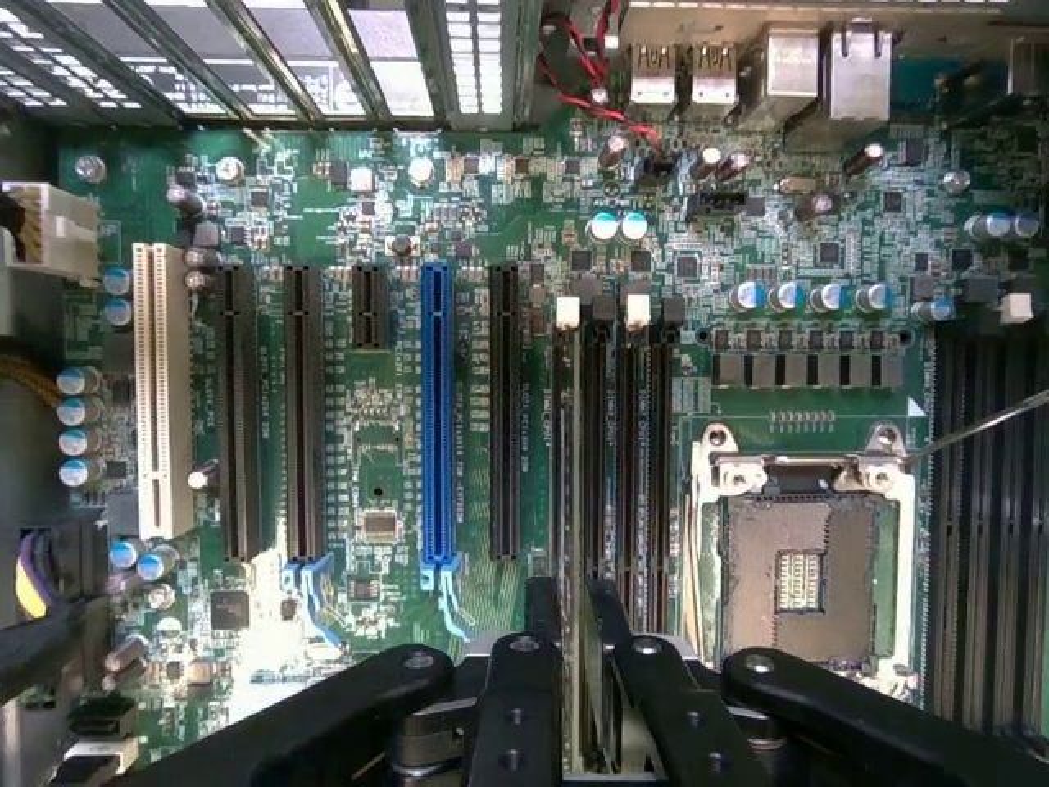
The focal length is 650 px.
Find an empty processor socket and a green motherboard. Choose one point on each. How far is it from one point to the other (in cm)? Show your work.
Empty processor socket: pixel (803, 559), depth ≈ 20.7 cm
Green motherboard: pixel (412, 197), depth ≈ 20.0 cm
Gap across the image ≈ 16.9 cm
Depth gap = 20.7 - 20.0 = 0.7 cm
Straight-line distance = √(gap across the image² + depth gap²) = √(16.9² + 0.7²) = 16.9 cm
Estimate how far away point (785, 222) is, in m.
0.20
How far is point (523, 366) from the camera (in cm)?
20.3
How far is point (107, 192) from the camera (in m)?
0.20
